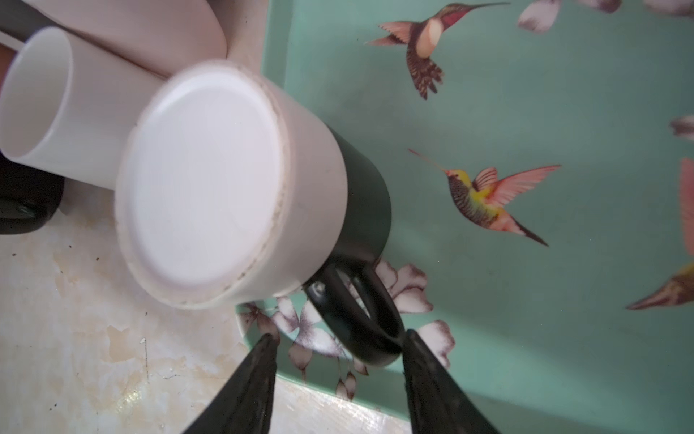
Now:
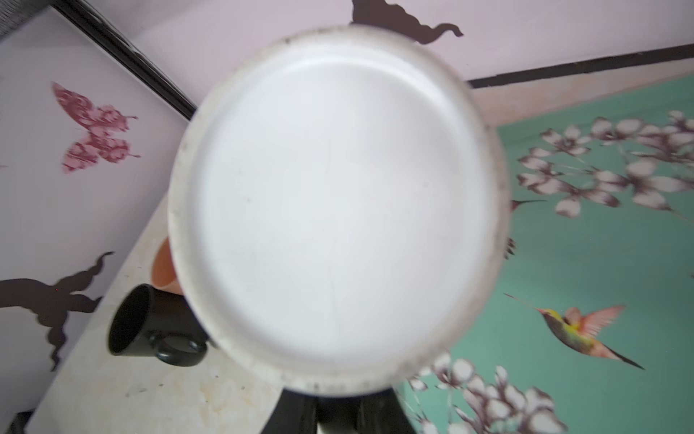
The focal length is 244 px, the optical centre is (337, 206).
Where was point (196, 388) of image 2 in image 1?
[49, 258]
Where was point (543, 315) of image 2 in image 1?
[449, 178]
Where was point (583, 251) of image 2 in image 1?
[535, 87]
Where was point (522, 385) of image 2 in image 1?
[398, 262]
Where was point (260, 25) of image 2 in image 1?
out of view
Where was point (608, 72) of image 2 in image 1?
out of view
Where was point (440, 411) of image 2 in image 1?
hidden
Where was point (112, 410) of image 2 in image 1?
out of view
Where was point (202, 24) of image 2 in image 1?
out of view
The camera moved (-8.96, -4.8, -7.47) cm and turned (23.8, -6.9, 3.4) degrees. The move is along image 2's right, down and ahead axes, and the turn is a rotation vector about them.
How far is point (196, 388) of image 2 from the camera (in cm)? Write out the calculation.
Same point in image 1: (49, 258)
Lens distortion: small, but non-square pixels can throw off triangulation
Estimated depth ≈ 33.3 cm
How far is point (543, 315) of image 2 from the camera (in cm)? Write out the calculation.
Same point in image 1: (449, 178)
Lens distortion: small
With the camera's turn undone = (449, 178) rotated by (-23.8, 6.9, -3.4) degrees = (493, 275)
Shift in x = 493 − 543 = -50 px
Pixels from centre = 493 − 337 = 156 px
Depth = (focal length × move right − pixels from centre × move ahead) ÷ shift = (244 × (-8.96) − 156 × (-7.47)) ÷ (-50) = (-2186.24 − (-1165.32)) ÷ (-50) = -1020.92 ÷ (-50) = 20.4 cm
